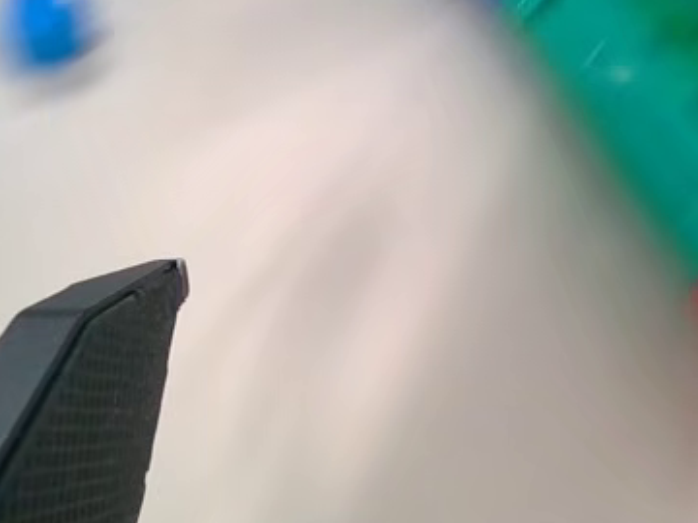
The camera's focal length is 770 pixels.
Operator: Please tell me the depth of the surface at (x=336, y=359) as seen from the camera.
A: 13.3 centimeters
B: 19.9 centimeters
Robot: B: 19.9 centimeters
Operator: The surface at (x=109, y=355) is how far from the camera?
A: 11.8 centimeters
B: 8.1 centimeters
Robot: B: 8.1 centimeters
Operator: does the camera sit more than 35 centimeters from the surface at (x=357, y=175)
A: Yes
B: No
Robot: B: No
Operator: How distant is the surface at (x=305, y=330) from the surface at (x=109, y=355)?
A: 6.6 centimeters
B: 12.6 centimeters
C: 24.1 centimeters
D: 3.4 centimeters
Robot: B: 12.6 centimeters
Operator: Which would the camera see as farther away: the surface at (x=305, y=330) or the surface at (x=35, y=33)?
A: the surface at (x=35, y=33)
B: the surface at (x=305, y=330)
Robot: A: the surface at (x=35, y=33)
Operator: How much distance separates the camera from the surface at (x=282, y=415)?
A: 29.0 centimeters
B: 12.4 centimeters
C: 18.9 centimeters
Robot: C: 18.9 centimeters
